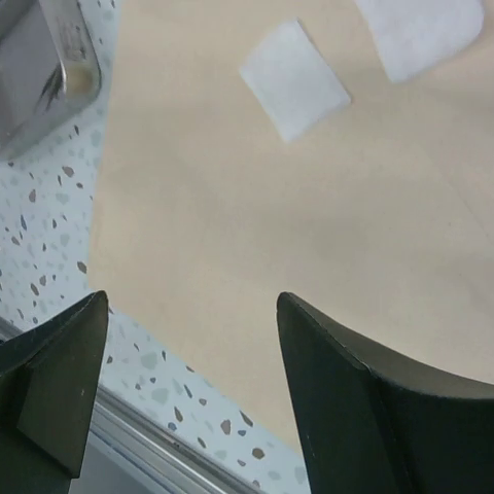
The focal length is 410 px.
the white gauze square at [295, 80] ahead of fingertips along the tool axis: 17.0 centimeters
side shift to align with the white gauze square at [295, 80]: right: 6.6 centimeters
